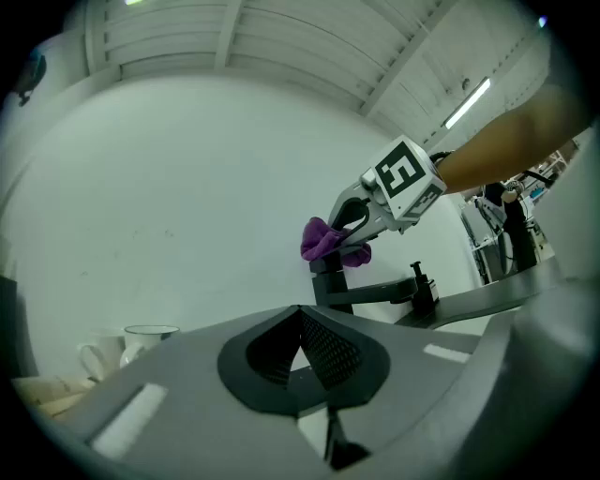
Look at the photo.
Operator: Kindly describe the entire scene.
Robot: The scene is an indoor space with a plain white wall and a pale ceiling with beams and a strip light, seen through a fisheye lens. An arm reaches in from the right with a white device bearing black-and-white square markers, which holds a purple cloth at a black jointed fixture. Grey and black gripper parts fill the foreground, pale crockery stands at the lower left, and assorted equipment is visible in the background on the right.
Operator: distance from camera to the cloth located at <326, 240> (inches)?
Robot: 8.9 inches or so.
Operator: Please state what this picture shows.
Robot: The picture shows a wide-angle view from a gripper's camera, in which a person's arm extends from the right with a marker-bearing device that is holding purple fabric against a black fixture.
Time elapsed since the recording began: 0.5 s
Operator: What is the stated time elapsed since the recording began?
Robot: The stated elapsed time is 0.5 s.
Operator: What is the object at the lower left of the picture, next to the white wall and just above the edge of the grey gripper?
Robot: It is a light-coloured mug or cup with a dark rim.
